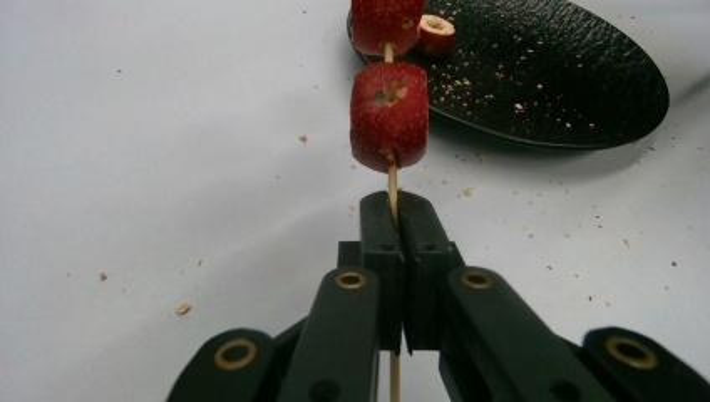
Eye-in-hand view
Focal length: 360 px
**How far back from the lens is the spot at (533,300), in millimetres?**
Roughly 150 millimetres from the viewpoint.

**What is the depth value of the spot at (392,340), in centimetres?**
It's 7.8 centimetres away.

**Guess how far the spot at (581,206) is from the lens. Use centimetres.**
18.6 centimetres from the camera.

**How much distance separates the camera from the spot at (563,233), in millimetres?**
Close to 174 millimetres.

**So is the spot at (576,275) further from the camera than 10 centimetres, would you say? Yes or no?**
yes

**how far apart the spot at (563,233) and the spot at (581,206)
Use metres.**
My estimate is 0.024 metres.

